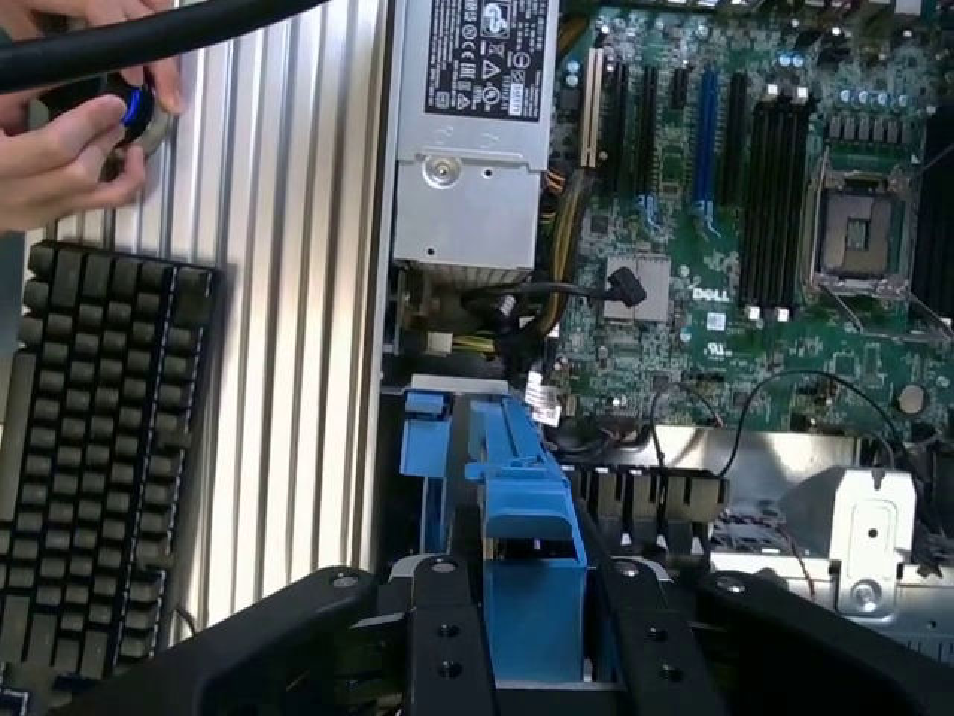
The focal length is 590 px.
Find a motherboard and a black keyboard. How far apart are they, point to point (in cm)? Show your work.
Motherboard: at (769, 197), depth ≈ 40.8 cm
Black keyboard: at (105, 406), depth ≈ 39.0 cm
Offset in the image plane ≈ 47.7 cm
Depth offset = 40.8 - 39.0 = 1.8 cm
Straight-line distance = √(offset in the image plane² + depth offset²) = √(47.7² + 1.8²) = 47.7 cm
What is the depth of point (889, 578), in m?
0.342
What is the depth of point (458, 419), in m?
0.284
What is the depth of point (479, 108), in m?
0.256
